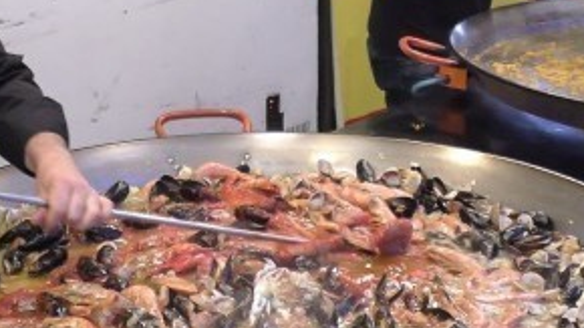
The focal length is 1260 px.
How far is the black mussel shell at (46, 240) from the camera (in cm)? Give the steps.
Edge pixels: (20, 247), (65, 233)
Physical span ≈ 7.6 cm
Span in the image = √((65 - 20)² + (247 - 233)²) = 47 px
Distance = focal length · physical span / span in the image = 1260 · 7.6 / 47 = 203.7 cm
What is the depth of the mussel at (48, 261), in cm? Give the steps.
Edge pixels: (28, 272), (67, 250)
Physical span ≈ 7.0 cm
Span in the image = √((67 - 28)² + (272 - 250)²) = 45 px
Distance = focal length · physical span / span in the image = 1260 · 7.0 / 45 = 196.0 cm
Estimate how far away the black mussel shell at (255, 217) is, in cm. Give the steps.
Edge pixels: (234, 211), (269, 221)
Physical span ≈ 6.0 cm
Span in the image = √((269 - 234)² + (221 - 211)²) = 36 px
Distance = focal length · physical span / span in the image = 1260 · 6.0 / 36 = 210.0 cm
